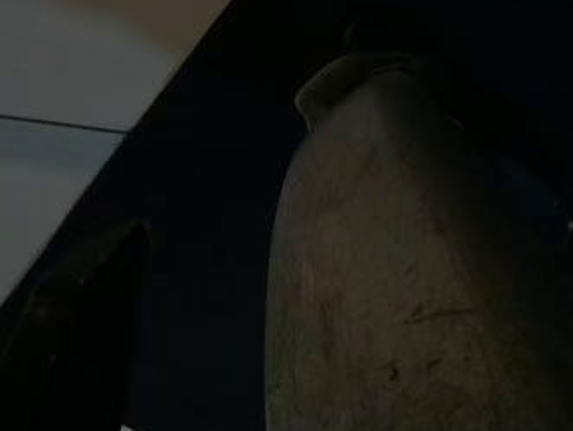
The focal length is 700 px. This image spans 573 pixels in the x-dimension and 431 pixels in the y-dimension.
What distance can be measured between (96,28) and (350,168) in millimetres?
495

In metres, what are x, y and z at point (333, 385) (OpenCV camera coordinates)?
(0.008, 0.028, 0.117)

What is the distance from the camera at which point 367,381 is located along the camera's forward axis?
111mm

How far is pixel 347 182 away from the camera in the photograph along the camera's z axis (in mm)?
154

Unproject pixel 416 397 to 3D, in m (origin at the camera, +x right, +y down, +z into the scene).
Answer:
(0.020, 0.027, 0.105)

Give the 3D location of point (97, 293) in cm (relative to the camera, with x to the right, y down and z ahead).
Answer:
(-2.4, 1.0, 8.9)

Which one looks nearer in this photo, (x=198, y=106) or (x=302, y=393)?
(x=302, y=393)

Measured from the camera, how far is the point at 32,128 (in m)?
0.62

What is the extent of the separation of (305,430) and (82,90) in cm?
54.8

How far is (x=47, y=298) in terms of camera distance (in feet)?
0.27

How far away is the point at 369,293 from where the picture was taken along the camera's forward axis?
0.403ft

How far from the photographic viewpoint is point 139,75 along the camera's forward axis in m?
0.60

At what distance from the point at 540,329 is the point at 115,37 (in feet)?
1.80

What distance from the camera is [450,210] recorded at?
0.437ft

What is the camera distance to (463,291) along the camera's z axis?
0.12m

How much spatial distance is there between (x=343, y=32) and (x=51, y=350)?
561 millimetres

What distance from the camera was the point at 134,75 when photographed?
0.60 m

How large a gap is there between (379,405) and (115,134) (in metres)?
0.56

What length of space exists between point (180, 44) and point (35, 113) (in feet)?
0.49
